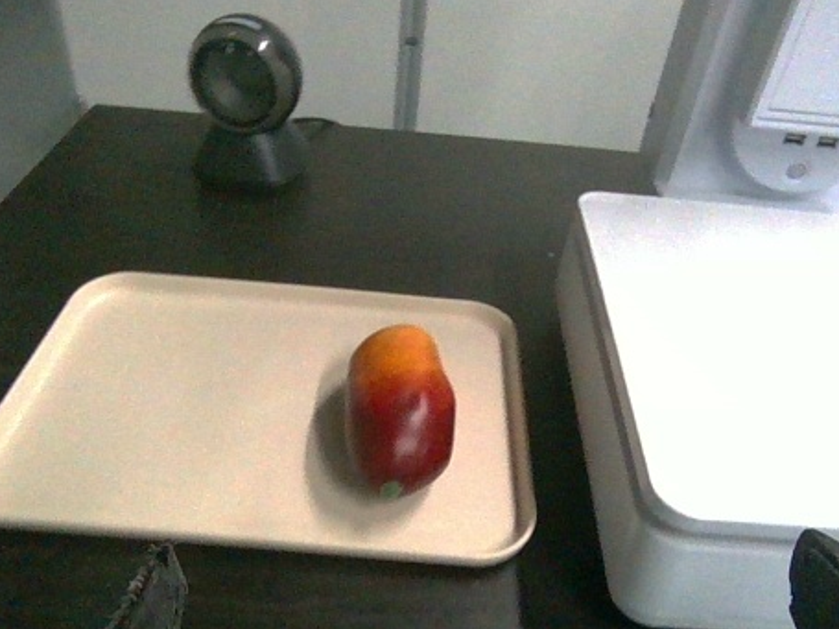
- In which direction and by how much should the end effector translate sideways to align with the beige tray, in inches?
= left 6.6
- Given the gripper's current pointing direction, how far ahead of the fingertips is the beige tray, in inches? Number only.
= 11.7
